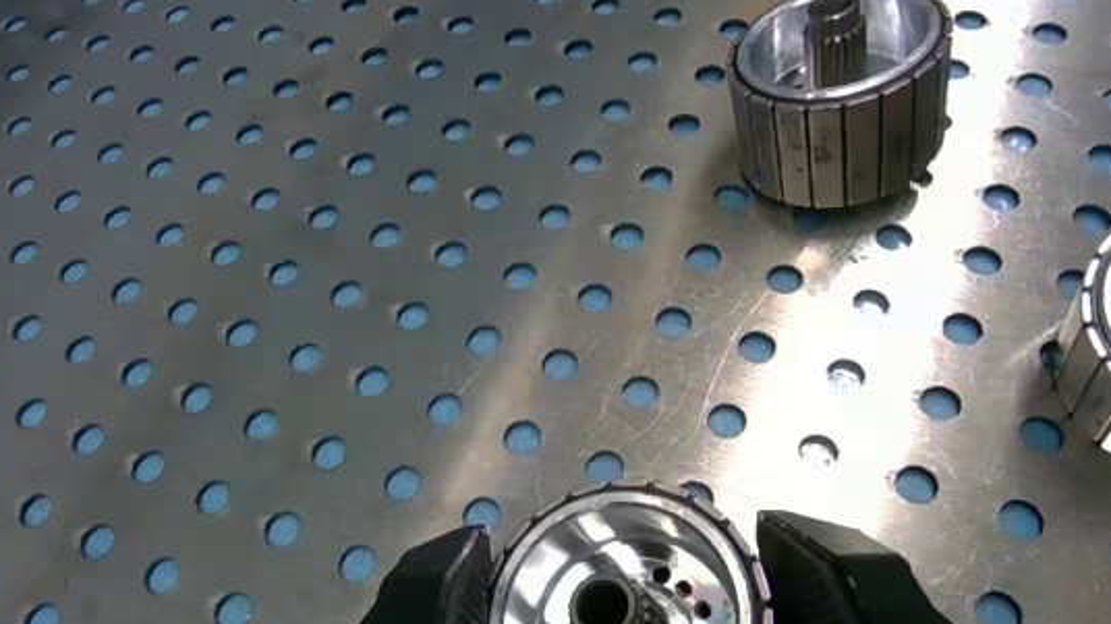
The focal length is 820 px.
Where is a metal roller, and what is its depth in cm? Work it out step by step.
Pixel: (842, 71)
Edge pixels: (735, 109), (945, 84)
Span in the image = √((945 − 735)² + (109 − 84)²) = 211 px
Physical span ≈ 3.5 cm
Depth = focal length × physical span ÷ span in the image = 820 × 3.5 ÷ 211 = 13.6 cm
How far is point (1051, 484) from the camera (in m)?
0.120
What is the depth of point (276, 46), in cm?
21.1
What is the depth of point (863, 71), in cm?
14.0
